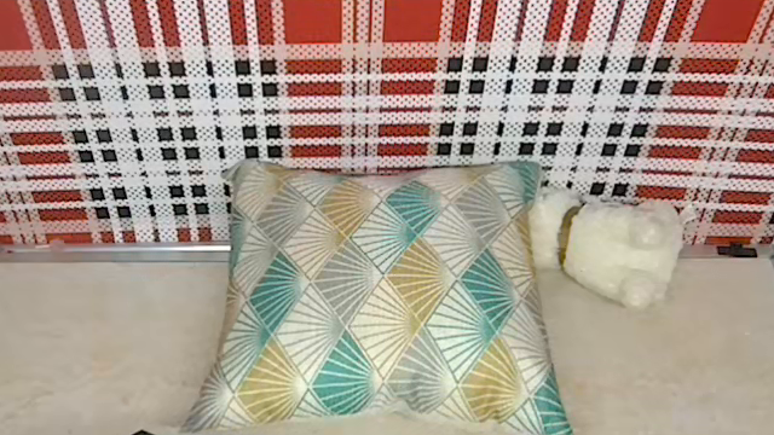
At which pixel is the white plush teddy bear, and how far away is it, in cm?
(605, 254), 112.9 cm
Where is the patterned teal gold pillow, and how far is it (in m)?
(353, 296), 0.964 m
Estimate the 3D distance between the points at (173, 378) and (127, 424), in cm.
8.0
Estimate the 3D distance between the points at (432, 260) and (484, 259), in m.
0.07
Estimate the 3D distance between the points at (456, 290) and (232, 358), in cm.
25.8
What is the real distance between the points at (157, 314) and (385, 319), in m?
0.37
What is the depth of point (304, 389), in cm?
94.9
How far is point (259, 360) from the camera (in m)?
0.96
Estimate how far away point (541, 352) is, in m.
0.98
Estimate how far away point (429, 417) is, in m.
0.96
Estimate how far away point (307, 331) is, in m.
0.95
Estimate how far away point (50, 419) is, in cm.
107.0
